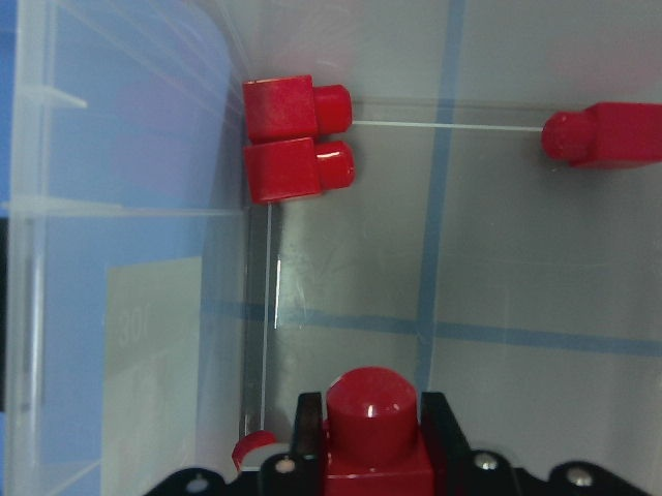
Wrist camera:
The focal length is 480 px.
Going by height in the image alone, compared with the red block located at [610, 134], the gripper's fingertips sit lower.
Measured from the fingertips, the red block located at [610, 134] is 20.1 centimeters away.
